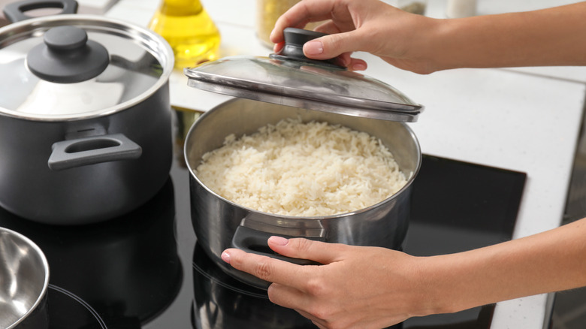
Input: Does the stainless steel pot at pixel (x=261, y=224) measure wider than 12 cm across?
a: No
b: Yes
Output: b
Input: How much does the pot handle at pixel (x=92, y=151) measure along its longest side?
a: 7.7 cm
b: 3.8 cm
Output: a
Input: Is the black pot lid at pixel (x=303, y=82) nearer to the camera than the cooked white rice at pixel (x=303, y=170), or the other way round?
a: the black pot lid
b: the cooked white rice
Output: a
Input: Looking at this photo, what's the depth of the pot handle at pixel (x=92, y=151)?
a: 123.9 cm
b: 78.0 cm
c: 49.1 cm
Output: b
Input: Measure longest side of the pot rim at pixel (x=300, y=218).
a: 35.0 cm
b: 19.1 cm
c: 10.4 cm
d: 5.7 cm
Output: b
